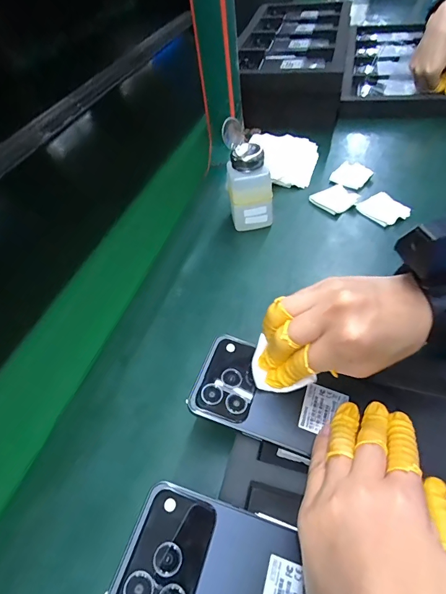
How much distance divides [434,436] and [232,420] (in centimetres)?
16.0

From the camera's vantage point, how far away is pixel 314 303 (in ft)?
0.826

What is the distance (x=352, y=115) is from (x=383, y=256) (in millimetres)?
352

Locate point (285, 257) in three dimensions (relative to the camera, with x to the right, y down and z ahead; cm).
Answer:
(8.1, -5.1, 47.4)

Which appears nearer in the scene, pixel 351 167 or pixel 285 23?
pixel 351 167

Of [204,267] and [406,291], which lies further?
[204,267]

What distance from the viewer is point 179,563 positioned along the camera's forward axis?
221 mm

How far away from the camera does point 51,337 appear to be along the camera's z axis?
0.389 m

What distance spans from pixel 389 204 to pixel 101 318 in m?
0.397

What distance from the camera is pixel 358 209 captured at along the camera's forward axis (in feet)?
1.621

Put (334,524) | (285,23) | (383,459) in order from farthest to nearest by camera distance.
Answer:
(285,23), (383,459), (334,524)

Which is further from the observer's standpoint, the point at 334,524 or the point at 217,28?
the point at 217,28

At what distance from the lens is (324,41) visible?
69.5 cm

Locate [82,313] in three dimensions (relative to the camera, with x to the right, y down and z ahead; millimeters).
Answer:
(-161, 18, 420)

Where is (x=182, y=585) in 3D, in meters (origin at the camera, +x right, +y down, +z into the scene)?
(-0.024, 0.171, 0.214)

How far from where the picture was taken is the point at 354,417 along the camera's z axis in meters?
0.274

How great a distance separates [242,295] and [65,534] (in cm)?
28.5

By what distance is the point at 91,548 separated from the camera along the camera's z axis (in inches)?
10.33

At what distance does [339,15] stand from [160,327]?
0.801 metres

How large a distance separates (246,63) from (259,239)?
36.7cm

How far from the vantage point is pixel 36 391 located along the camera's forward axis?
35.3cm

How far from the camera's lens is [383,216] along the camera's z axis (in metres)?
0.473

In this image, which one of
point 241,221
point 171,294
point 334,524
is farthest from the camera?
point 241,221
